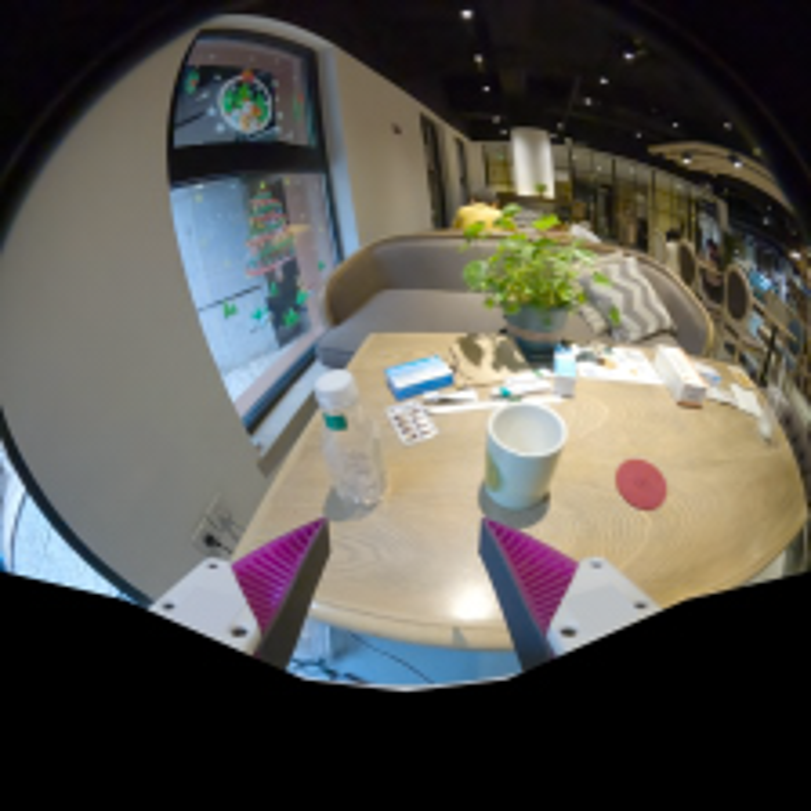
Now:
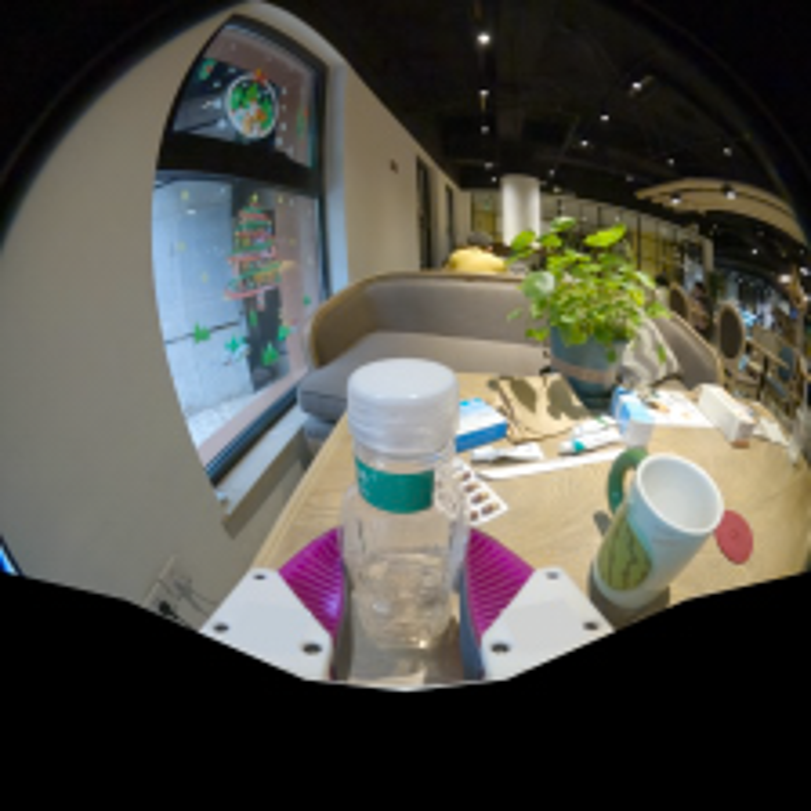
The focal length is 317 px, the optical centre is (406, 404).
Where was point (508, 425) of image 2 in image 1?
[454, 376]
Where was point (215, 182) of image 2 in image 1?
[224, 180]
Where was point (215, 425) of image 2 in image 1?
[245, 382]
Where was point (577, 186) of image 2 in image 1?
[588, 139]
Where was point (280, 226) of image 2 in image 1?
[290, 205]
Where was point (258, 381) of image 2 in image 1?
[283, 338]
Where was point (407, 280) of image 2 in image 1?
[411, 241]
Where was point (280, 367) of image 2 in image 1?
[302, 323]
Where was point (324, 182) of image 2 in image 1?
[327, 158]
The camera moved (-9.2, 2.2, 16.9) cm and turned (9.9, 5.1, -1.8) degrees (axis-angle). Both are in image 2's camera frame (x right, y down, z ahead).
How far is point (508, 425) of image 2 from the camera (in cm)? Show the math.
Same point in image 1: (454, 376)
Lens distortion: small
With the camera's turn undone = (454, 376) rotated by (-9.9, -5.1, 1.8) degrees = (425, 432)
Disparity in x = 425 − 508 = -83 px
Pixels from centre = 425 − 406 = 19 px
Depth = (focal length × move right − pixels from centre × move ahead) / disparity = (317 × (-9.2) − 19 × 16.9) / (-83) = (-2916.4 − 321.1) / (-83) = -3237.5 / (-83) = 39.0 cm
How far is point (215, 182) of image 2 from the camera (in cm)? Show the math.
Same point in image 1: (224, 180)
Lens distortion: too large to triangulate
Depth by eye ≈ 69.6 cm
